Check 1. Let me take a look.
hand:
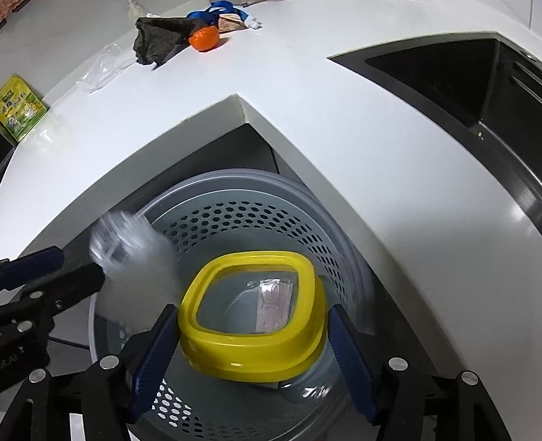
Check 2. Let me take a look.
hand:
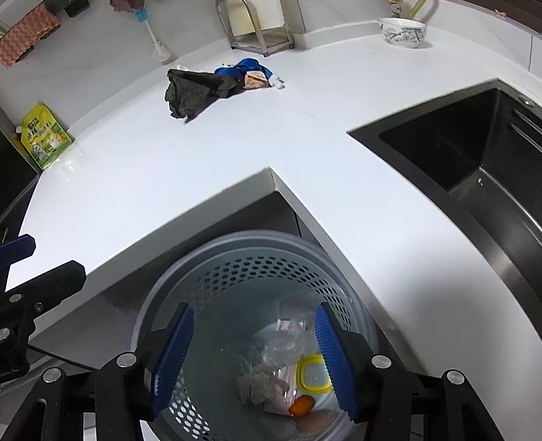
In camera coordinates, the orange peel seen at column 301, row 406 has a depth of 365 mm.
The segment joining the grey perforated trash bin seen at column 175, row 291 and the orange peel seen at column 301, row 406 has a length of 290 mm.
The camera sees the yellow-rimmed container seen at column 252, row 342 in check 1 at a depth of 93 mm.
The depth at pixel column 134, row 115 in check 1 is 245 mm.
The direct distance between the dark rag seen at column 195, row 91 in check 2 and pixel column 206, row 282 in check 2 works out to 301 mm.
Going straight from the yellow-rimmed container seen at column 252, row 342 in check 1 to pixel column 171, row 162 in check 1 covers 193 mm.
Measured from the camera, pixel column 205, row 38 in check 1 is 279 mm away.
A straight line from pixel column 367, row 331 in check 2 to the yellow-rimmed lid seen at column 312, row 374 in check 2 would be 264 mm long.
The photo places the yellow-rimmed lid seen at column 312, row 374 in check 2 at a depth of 406 mm.
